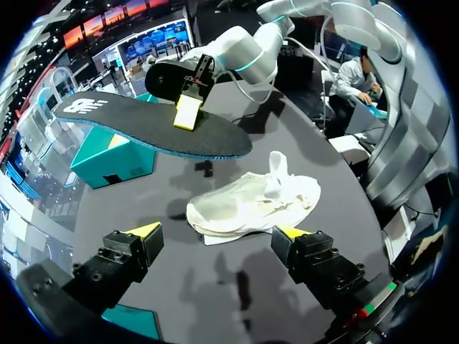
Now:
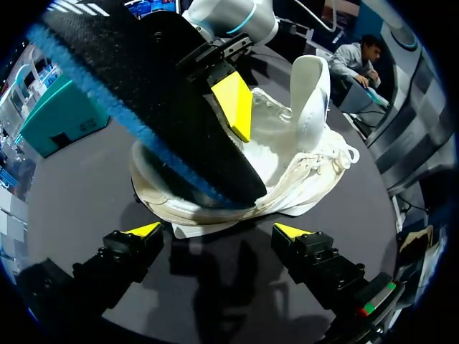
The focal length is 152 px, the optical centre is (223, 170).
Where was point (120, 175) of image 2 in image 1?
[169, 209]
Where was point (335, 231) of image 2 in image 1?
hidden
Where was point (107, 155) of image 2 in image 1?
[158, 195]
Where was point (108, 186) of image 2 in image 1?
[161, 216]
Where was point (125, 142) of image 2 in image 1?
[170, 187]
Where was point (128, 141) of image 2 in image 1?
[172, 186]
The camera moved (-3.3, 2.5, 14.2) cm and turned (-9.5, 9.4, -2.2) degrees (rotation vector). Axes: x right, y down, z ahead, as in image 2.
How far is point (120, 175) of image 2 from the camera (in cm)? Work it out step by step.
Match in image 1: (169, 209)
Lens distortion: too large to triangulate
Depth ≈ 20.1 cm
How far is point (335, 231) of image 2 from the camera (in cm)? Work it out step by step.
Match in image 1: hidden, so can't triangulate
Depth ≈ 17.3 cm
